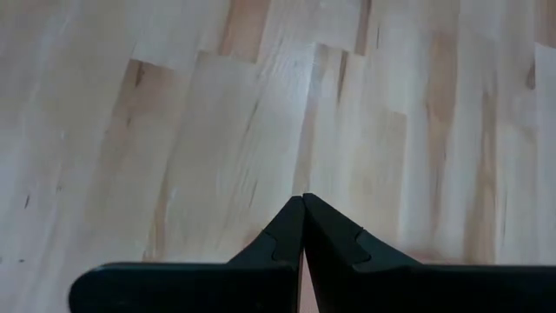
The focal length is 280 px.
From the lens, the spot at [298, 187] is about 20.8 cm away.
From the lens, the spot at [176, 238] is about 18.8 cm away.
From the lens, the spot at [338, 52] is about 23.6 cm away.
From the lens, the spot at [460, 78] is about 25.8 cm away.
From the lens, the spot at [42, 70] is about 18.8 cm away.
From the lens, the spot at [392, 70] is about 24.4 cm away.
